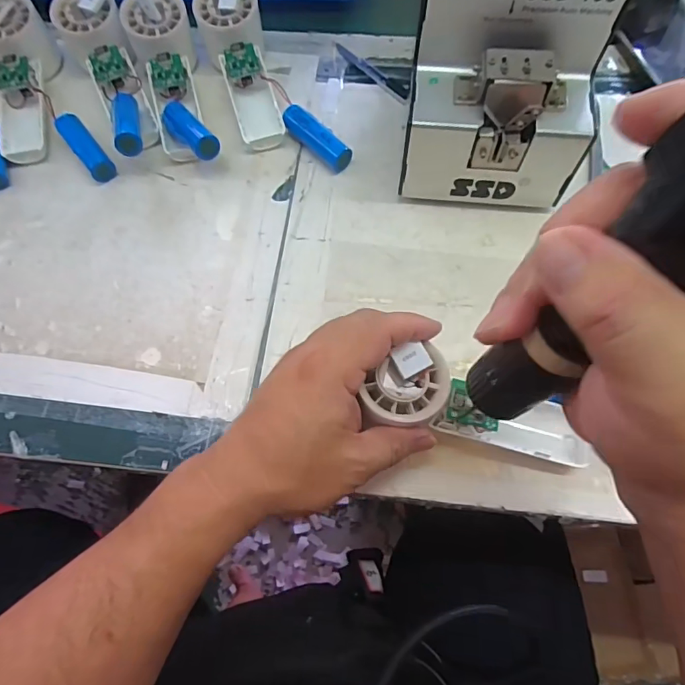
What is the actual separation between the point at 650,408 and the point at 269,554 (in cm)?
93.4

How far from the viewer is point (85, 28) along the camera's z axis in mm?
423

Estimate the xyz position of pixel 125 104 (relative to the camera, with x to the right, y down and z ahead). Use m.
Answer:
(-0.196, -0.214, 0.428)

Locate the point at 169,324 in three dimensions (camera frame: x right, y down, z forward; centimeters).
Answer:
(-13.4, -1.3, 36.0)

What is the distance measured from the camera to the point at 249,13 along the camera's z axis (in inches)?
16.92

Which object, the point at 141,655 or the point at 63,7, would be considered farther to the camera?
the point at 63,7

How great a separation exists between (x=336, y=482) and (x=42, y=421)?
22.8 cm

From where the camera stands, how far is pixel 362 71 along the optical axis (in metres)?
0.46

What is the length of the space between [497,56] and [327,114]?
172 mm

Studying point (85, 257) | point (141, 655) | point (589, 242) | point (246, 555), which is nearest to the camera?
point (589, 242)

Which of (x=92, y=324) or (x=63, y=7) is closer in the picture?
(x=92, y=324)

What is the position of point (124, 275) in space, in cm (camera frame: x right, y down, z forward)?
(-17.7, -5.4, 37.9)

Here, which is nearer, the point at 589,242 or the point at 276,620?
the point at 589,242

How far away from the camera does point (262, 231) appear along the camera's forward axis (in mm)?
392

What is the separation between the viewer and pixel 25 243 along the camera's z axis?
0.40 m

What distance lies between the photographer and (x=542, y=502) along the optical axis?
11.87 inches

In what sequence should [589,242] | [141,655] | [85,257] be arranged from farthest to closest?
[85,257] > [141,655] > [589,242]

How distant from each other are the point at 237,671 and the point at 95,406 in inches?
8.41

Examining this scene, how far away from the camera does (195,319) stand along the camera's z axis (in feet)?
1.18

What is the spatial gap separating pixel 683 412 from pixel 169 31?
480 millimetres

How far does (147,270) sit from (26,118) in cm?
20.8

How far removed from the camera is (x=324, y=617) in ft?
1.16

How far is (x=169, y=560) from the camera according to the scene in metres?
0.23
